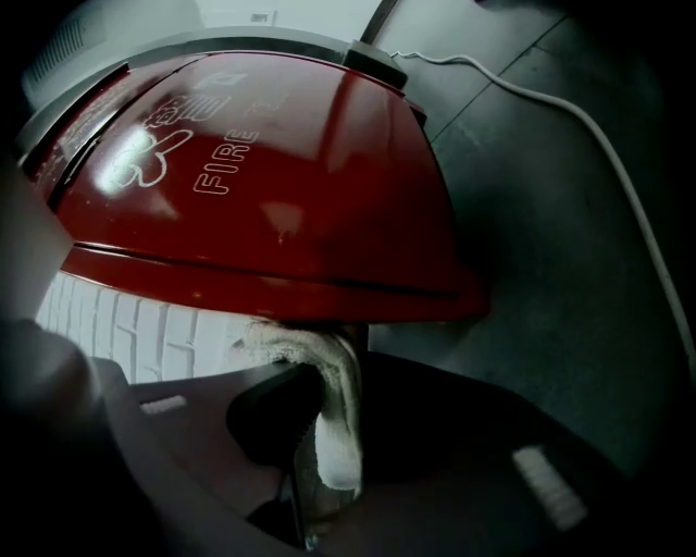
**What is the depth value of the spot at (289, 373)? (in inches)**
2.7 in

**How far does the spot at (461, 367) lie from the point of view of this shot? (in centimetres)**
11.3 cm

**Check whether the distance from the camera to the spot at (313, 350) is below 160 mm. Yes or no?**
yes

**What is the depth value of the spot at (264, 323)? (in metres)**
0.084 m

